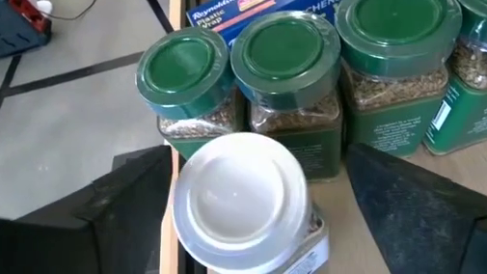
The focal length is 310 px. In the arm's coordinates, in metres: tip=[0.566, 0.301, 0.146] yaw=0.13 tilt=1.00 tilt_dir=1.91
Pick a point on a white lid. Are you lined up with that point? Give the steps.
White lid: at (241, 193)
Spot straight below the gripper: (260, 158)
Gap right in the image: about -0.002 m
Gap up in the image: about -0.018 m
Image right, in the arm's axes = (cos(yaw), sin(yaw)) = (cos(0.13), sin(0.13)) = (0.992, 0.130)
Image up, in the arm's axes = (-sin(yaw), cos(yaw)) = (-0.130, 0.992)
Move = gap right * image right + gap up * image up = -0.002 * (0.992, 0.130) + (-0.018) * (-0.130, 0.992) = (0.000, -0.018) m
New position = tip + move = (0.566, 0.301) + (0.000, -0.018) = (0.566, 0.283) m
Distance to move = sqrt(0.000^2 + (-0.018)^2) = 0.018 m
Lined up (within 0.02 m)? 0.018 < 0.02, so yes
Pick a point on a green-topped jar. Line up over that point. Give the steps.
Green-topped jar: at (187, 89)
Spot straight below the gripper: (260, 158)
Gap right in the image: about -0.027 m
Gap up in the image: about 0.031 m
Image right, in the arm's axes = (cos(yaw), sin(yaw)) = (cos(0.13), sin(0.13)) = (0.992, 0.130)
Image up, in the arm's axes = (-sin(yaw), cos(yaw)) = (-0.130, 0.992)
Move = gap right * image right + gap up * image up = -0.027 * (0.992, 0.130) + 0.031 * (-0.130, 0.992) = (-0.031, 0.027) m
New position = tip + move = (0.566, 0.301) + (-0.031, 0.027) = (0.535, 0.328) m
Distance to move = sqrt((-0.031)^2 + 0.027^2) = 0.041 m
Already lined up (within 0.02 m)? 0.041 >= 0.02, so no
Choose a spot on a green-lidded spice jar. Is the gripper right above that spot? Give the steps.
Green-lidded spice jar: at (397, 24)
Spot straight below the gripper: (260, 158)
Gap right in the image: about 0.057 m
Gap up in the image: about 0.042 m
Image right, in the arm's axes = (cos(yaw), sin(yaw)) = (cos(0.13), sin(0.13)) = (0.992, 0.130)
Image up, in the arm's axes = (-sin(yaw), cos(yaw)) = (-0.130, 0.992)
Move = gap right * image right + gap up * image up = 0.057 * (0.992, 0.130) + 0.042 * (-0.130, 0.992) = (0.051, 0.049) m
New position = tip + move = (0.566, 0.301) + (0.051, 0.049) = (0.617, 0.350) m
Distance to move = sqrt(0.051^2 + 0.049^2) = 0.071 m
Lined up (within 0.02 m)? 0.071 >= 0.02, so no
